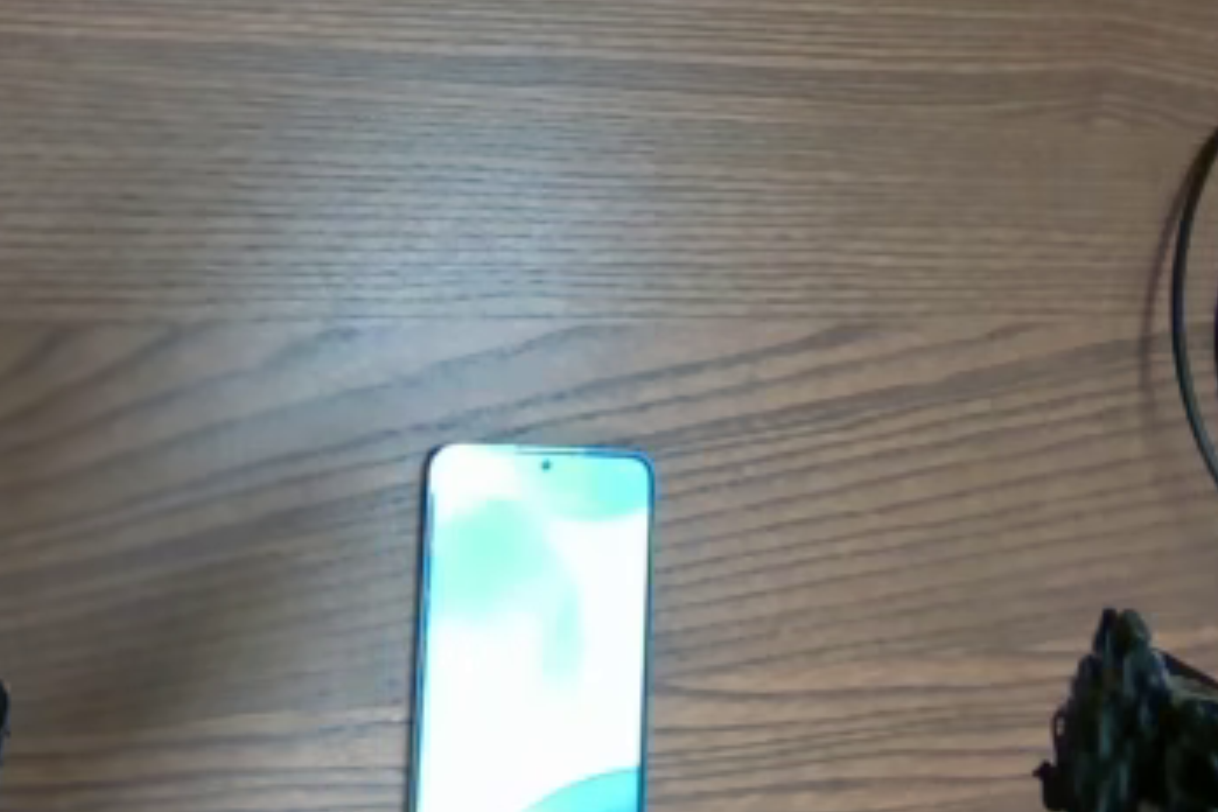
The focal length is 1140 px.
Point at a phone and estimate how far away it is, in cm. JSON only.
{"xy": [537, 512], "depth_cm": 36.6}
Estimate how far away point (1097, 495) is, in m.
0.433
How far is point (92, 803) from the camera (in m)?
0.331
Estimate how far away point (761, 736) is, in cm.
38.8
